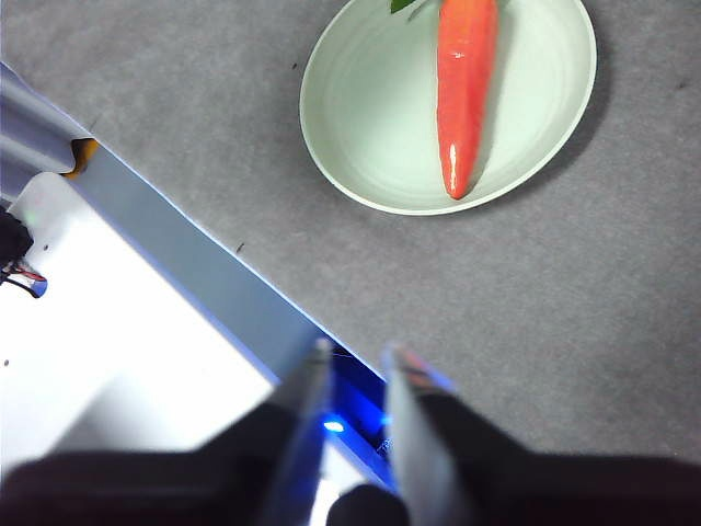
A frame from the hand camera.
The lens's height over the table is 0.314 meters.
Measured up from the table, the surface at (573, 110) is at 0.020 meters.
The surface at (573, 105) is 0.018 meters above the table.
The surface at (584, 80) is 0.021 meters above the table.
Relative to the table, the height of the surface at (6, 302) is 0.000 meters.
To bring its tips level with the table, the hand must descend 0.186 meters.
